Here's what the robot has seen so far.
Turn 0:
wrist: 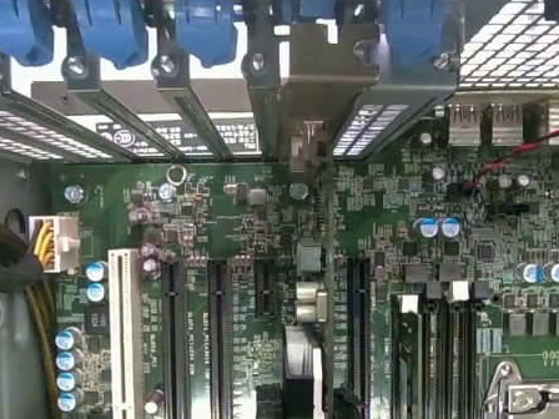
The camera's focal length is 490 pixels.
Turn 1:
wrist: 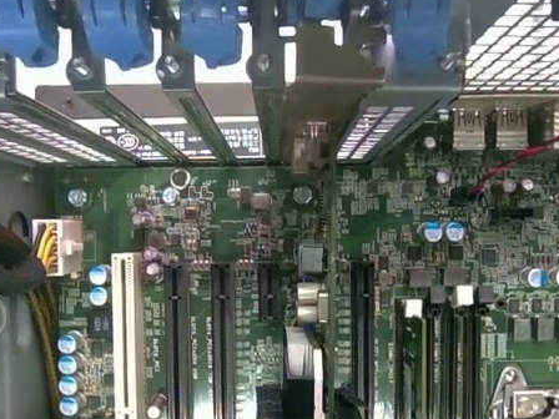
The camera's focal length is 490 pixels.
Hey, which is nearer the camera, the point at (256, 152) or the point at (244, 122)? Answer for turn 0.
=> the point at (244, 122)
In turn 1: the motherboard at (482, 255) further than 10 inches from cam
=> no
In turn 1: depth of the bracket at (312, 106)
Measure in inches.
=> 5.0 inches
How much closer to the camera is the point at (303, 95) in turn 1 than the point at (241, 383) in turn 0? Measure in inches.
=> 3.8 inches
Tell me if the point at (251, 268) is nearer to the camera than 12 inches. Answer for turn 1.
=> yes
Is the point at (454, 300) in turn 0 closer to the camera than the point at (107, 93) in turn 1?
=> no
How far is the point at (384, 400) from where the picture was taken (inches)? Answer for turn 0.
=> 8.4 inches
